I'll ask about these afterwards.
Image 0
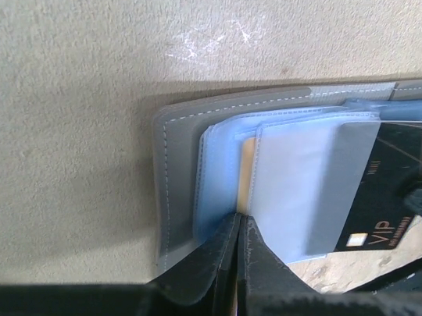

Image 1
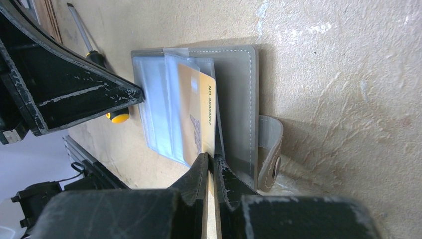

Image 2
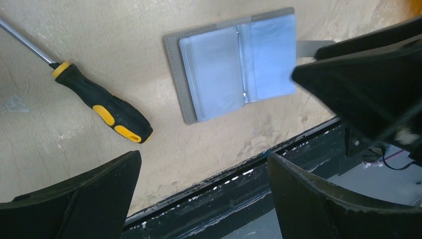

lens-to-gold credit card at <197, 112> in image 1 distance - 146 mm.
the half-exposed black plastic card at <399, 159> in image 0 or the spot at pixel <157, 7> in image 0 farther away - The half-exposed black plastic card at <399, 159> in image 0.
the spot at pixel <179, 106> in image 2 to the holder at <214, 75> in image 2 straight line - 55 mm.
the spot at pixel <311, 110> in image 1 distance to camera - 113 mm.
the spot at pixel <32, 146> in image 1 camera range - 634 mm.
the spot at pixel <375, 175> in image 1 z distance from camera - 101 mm.
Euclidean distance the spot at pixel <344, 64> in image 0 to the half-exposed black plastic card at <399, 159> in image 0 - 50 mm.
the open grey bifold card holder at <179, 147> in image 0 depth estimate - 118 mm.
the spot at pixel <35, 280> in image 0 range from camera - 136 mm.
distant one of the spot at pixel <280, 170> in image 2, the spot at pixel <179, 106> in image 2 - The spot at pixel <179, 106> in image 2.
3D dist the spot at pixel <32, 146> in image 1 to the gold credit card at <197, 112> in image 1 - 726 mm.
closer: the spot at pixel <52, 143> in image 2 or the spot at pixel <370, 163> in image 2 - The spot at pixel <52, 143> in image 2.
